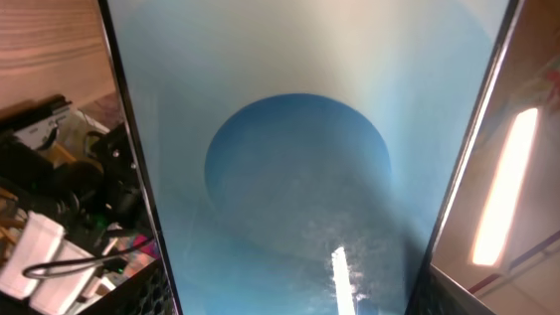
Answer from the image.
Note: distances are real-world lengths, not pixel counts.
distance from the spot at [336, 298] to the spot at [303, 135]: 50 millimeters
the spot at [331, 159] → the spot at [343, 138] length: 6 millimeters
viewer distance to the spot at [336, 298]: 90 millimeters
viewer distance to the spot at [268, 56]: 63 millimeters
the spot at [343, 138] distance to camera: 69 millimeters
range to the spot at [331, 159]: 72 millimeters
distance between the spot at [268, 56] and the spot at [536, 139]: 2830 millimeters
